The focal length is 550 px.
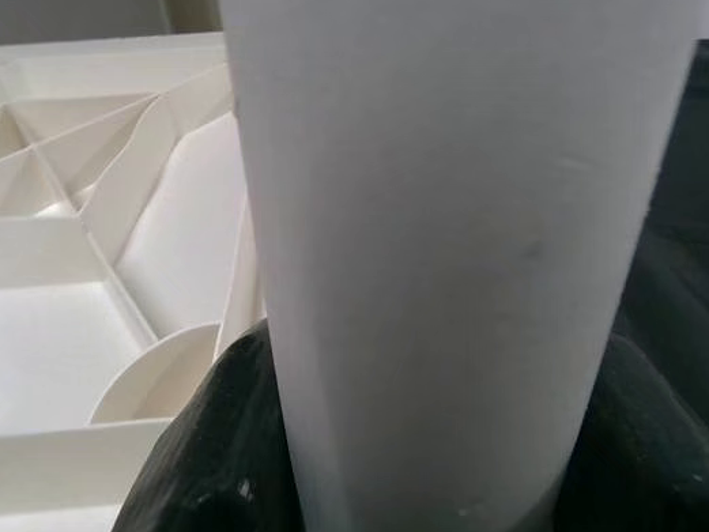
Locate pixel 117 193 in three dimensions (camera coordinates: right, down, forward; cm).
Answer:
(-10.9, -3.3, 25.7)

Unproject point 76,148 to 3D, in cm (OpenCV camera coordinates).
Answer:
(-14.6, -6.2, 29.2)

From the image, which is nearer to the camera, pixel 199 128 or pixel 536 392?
pixel 536 392

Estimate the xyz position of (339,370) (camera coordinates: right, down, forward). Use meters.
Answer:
(-0.001, 0.010, 0.052)

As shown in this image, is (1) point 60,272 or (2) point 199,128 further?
(2) point 199,128

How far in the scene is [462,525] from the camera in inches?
2.26

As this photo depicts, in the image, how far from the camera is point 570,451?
0.196 feet

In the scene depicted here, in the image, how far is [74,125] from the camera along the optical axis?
32.5cm

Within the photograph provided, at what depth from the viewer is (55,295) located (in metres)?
0.23

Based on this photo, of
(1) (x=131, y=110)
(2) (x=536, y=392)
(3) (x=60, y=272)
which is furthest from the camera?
(1) (x=131, y=110)

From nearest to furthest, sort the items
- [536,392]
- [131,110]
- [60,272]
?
[536,392] → [60,272] → [131,110]

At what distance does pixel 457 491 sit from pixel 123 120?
31.7cm

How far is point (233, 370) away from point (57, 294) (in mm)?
191

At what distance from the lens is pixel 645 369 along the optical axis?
0.06 meters

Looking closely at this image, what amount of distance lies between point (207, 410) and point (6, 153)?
306 millimetres

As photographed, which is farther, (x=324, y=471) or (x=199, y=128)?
(x=199, y=128)

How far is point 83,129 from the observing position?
0.990 ft

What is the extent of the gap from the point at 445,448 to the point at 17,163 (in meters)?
0.29

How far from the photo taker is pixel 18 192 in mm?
268

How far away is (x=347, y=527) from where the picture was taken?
6.1cm

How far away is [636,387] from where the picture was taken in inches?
2.36
